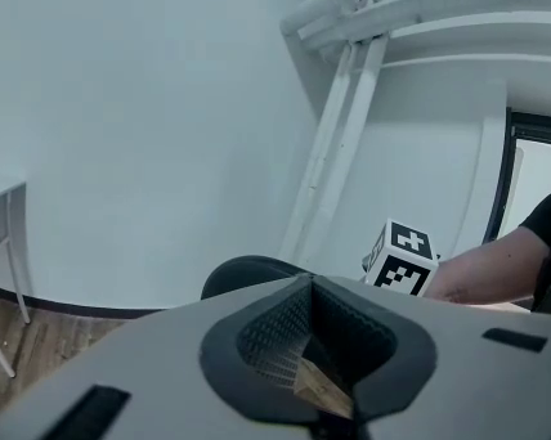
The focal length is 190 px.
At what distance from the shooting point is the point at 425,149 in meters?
0.70

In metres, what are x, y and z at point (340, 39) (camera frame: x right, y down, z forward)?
(0.352, -1.066, 0.799)

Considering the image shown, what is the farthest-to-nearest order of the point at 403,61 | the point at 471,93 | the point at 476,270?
the point at 403,61 > the point at 471,93 > the point at 476,270

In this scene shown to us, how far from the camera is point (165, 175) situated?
0.97 meters

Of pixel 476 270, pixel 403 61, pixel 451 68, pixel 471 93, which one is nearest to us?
pixel 476 270

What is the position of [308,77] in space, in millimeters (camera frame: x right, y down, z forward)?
(207, -1009, 1136)

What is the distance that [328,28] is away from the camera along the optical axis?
0.80 meters

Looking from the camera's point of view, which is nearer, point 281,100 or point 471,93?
point 471,93

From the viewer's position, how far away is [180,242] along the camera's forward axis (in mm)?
1141

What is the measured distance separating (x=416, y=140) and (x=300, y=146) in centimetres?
79.1

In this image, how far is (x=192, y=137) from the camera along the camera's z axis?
95.9 centimetres

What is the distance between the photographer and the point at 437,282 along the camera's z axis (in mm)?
182

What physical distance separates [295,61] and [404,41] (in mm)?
724

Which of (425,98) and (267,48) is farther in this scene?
(267,48)

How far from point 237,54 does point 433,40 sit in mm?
1125

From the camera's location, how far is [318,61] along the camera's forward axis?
1.11 m

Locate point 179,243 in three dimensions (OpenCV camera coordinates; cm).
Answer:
(-56.8, 15.1, 114.1)

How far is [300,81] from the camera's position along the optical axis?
112.1 centimetres

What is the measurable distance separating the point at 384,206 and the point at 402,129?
42.5cm

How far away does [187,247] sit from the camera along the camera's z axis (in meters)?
1.17

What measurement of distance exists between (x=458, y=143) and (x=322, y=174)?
0.68 meters

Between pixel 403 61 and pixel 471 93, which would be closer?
pixel 471 93

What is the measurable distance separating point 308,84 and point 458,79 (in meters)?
0.97
